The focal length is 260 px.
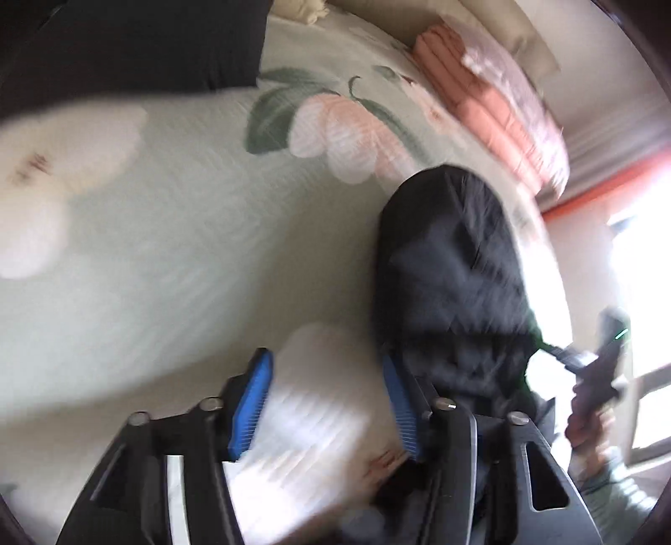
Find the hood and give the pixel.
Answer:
[453,268]

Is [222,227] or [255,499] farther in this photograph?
[222,227]

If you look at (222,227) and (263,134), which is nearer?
(222,227)

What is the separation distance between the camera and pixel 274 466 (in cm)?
10.9

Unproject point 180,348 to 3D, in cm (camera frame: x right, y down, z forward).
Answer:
(-7.5, 3.1, 10.9)

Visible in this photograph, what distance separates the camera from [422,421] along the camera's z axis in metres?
0.07

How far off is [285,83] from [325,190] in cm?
14.7

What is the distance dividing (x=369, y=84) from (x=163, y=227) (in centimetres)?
36.4

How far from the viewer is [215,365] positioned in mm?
115

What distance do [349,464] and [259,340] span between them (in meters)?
0.09

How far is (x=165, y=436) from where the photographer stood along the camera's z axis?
6.0cm

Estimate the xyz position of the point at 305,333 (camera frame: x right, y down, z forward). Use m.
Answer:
(-0.015, 0.028, 0.146)

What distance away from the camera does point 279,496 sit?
10.3 centimetres

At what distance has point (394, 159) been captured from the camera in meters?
0.26

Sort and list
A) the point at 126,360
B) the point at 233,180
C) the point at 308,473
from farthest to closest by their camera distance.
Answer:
the point at 233,180
the point at 308,473
the point at 126,360

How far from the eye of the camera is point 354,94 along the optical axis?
26.9 cm

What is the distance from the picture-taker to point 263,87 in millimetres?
190
